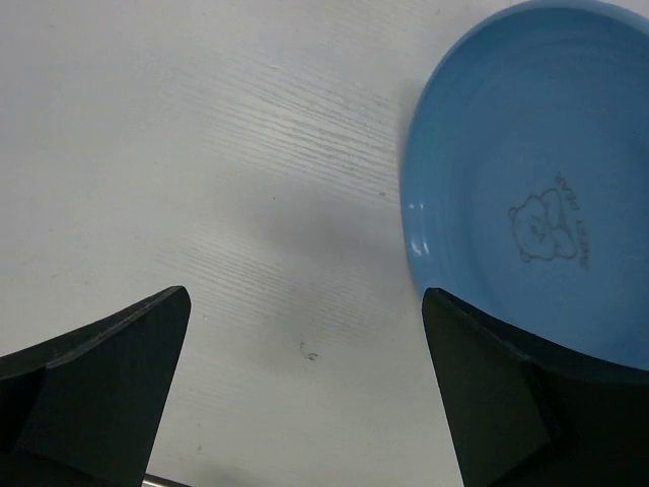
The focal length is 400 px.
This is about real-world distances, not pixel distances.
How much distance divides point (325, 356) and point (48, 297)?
0.208m

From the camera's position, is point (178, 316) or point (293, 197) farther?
point (293, 197)

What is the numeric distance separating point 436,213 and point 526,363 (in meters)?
0.197

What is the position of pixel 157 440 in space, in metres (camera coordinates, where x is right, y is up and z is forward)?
(-0.127, -0.149, 0.307)

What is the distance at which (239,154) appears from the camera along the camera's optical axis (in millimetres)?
269

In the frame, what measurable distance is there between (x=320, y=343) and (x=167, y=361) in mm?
174

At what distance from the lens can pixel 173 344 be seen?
0.446 ft

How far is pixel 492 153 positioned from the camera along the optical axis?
0.782 feet

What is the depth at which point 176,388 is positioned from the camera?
0.981 ft

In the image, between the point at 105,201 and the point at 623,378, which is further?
the point at 105,201

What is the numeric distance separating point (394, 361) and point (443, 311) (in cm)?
18.2

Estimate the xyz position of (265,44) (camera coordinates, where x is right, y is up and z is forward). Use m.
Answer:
(-0.036, 0.135, 0.258)

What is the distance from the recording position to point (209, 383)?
0.298m

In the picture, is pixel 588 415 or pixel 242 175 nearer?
pixel 588 415

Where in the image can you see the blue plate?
(537, 193)

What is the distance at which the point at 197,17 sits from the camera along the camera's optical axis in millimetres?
255

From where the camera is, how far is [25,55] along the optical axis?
0.259 meters

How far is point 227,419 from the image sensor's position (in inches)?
11.95
